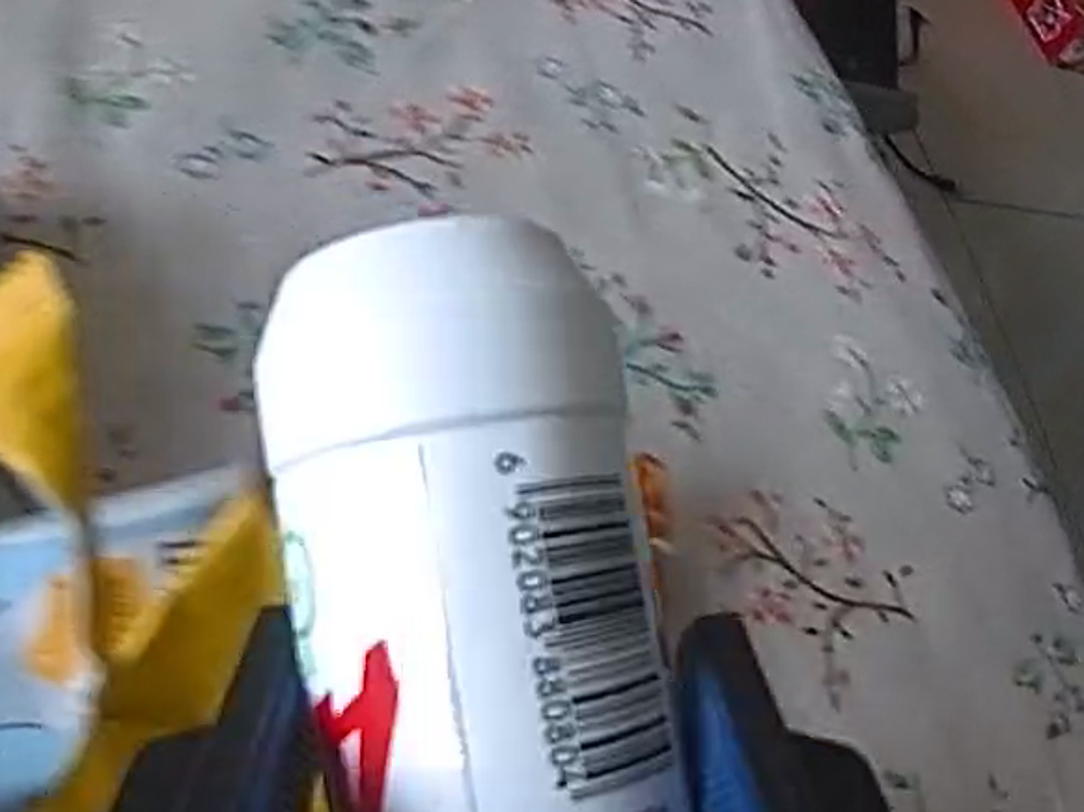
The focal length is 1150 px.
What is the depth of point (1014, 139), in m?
0.986
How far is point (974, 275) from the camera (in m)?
0.858
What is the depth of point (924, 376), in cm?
31.5
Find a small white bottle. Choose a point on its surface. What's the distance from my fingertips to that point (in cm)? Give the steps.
Where the fingertips would meet: at (492, 660), depth ≈ 13.1 cm
Small white bottle: at (439, 370), depth ≈ 10.4 cm
Forward = object depth − fingertip depth = 10.4 − 13.1 = -2.7 cm
Right of the fingertips ≈ -0.5 cm
Down from the fingertips ≈ -3.4 cm
Distance = √(forward² + right² + down²) = √((-2.7)² + (-0.5)² + (-3.4)²) = 4.4 cm
